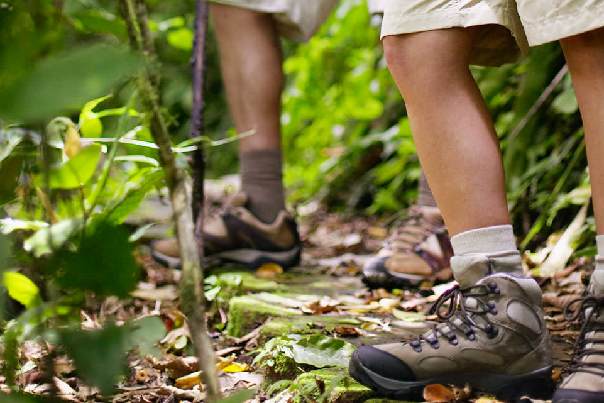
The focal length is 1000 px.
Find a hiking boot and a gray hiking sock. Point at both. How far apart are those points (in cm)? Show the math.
Hiking boot: pixel (470, 344), depth ≈ 143.5 cm
Gray hiking sock: pixel (486, 248), depth ≈ 145.9 cm
Offset in the image plane ≈ 13.8 cm
Depth offset = 145.9 - 143.5 = 2.4 cm
Total distance = sqrt(offset in the image plane^2 + depth offset^2) = sqrt(13.8^2 + 2.4^2) = 14.0 cm
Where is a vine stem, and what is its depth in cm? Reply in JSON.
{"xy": [173, 173], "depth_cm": 108.8}
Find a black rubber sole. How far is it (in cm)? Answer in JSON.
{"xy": [476, 380], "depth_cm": 145.0}
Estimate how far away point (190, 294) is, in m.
1.077
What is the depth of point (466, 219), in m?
1.470
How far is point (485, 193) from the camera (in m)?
1.464
